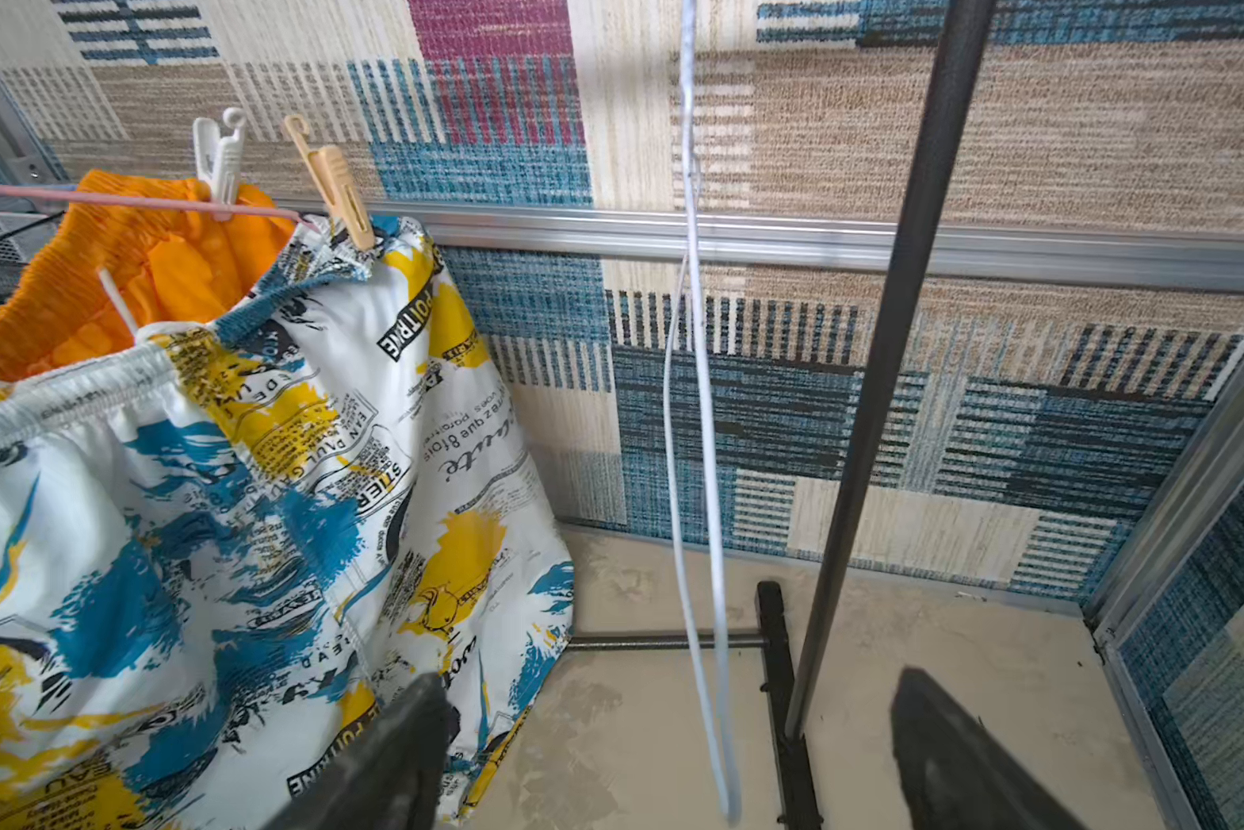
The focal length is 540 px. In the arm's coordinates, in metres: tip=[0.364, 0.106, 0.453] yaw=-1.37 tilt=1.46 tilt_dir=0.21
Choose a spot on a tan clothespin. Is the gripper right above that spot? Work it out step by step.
Tan clothespin: at (326, 163)
Spot straight below the gripper: below the image
Error right in the image ≈ -0.210 m
Error up in the image ≈ 0.288 m
Image right, in the arm's axes = (cos(yaw), sin(yaw)) = (cos(-1.37), sin(-1.37)) = (0.199, -0.980)
Image up, in the arm's axes = (-sin(yaw), cos(yaw)) = (0.980, 0.199)
Move = error right × image right + error up × image up = -0.210 × (0.199, -0.980) + 0.288 × (0.980, 0.199) = (0.240, 0.263) m
Goal = tip + move = (0.364, 0.106) + (0.240, 0.263) = (0.604, 0.369) m
Length of the move = √(0.240² + 0.263²) = 0.356 m
Lined up (within 0.02 m)? 0.356 ≥ 0.02, so no
